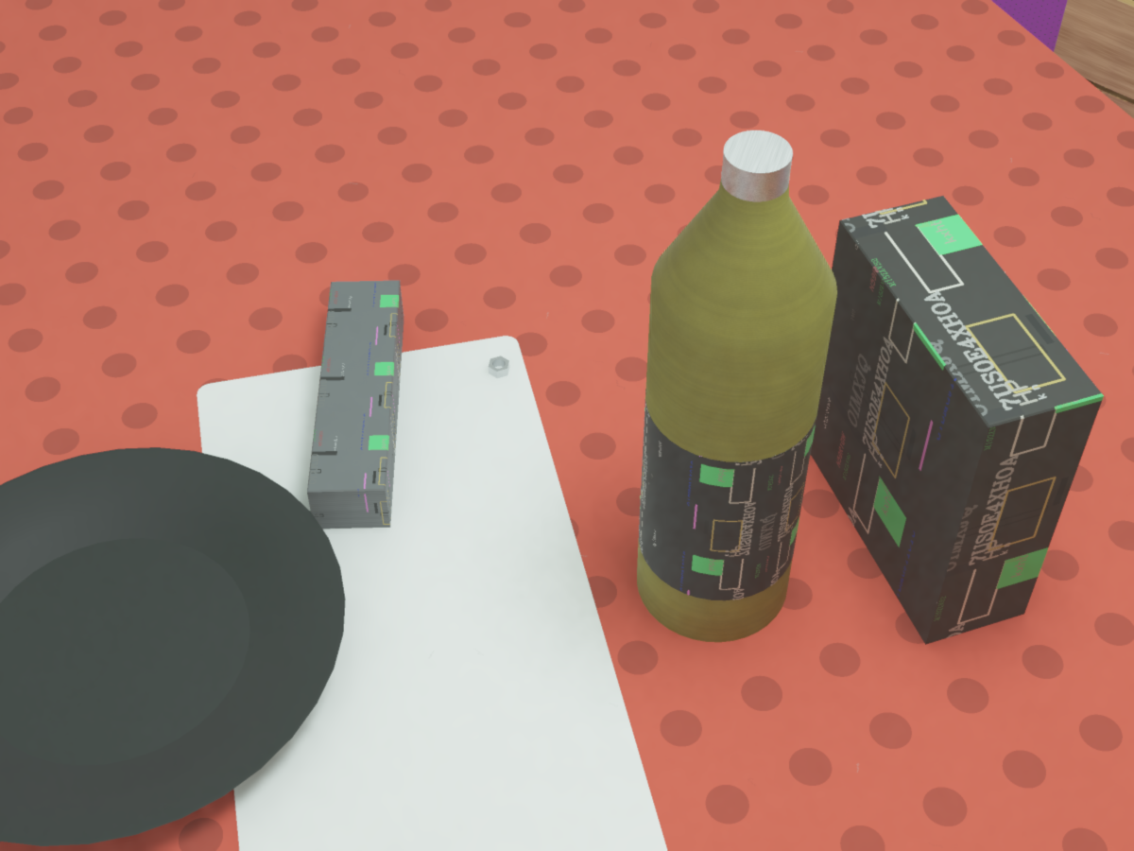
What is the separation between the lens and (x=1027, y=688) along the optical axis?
2.819ft

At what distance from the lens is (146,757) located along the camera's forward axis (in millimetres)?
826

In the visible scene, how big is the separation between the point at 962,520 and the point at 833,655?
124 millimetres

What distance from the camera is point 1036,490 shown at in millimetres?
799

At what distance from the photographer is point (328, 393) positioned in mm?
962

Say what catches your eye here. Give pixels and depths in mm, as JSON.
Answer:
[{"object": "nut", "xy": [498, 371], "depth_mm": 1015}, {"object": "plate", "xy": [152, 638], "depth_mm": 878}]

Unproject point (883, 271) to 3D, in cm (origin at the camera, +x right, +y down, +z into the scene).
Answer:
(16.6, -8.1, 81.8)

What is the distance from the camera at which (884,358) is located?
2.744ft

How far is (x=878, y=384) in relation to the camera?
0.851 meters

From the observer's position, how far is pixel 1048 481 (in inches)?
31.39

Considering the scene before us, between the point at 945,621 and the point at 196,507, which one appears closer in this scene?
the point at 945,621

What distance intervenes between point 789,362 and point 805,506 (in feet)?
0.797

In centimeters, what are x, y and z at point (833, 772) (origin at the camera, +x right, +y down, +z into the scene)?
(14.1, 18.3, 82.5)

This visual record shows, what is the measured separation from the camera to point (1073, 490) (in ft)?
3.133

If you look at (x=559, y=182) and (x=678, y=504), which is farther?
(x=559, y=182)

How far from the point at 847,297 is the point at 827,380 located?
0.236 ft

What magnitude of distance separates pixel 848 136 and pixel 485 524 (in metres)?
0.462

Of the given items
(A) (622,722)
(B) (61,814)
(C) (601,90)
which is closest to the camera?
(B) (61,814)
